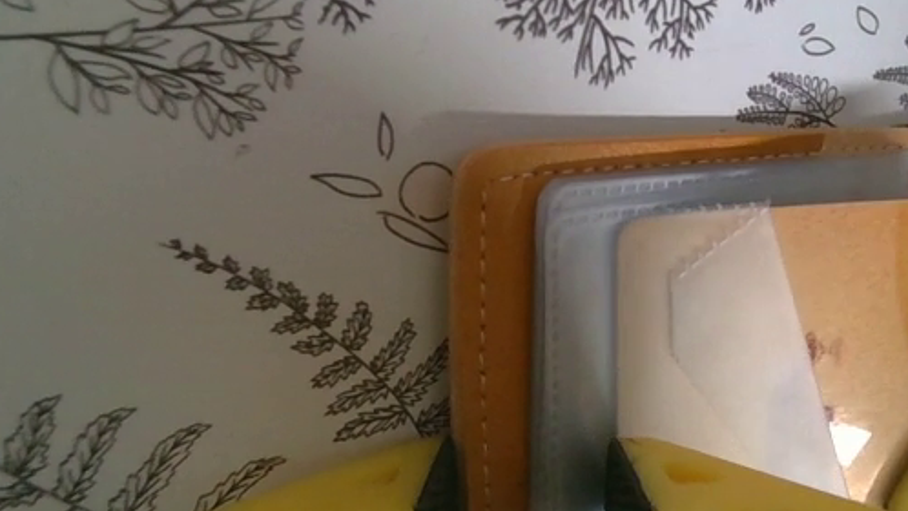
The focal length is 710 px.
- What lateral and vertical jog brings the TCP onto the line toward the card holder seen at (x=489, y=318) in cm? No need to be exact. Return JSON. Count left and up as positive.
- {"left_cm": 1, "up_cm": 2}
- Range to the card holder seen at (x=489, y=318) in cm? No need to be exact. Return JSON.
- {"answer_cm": 8}
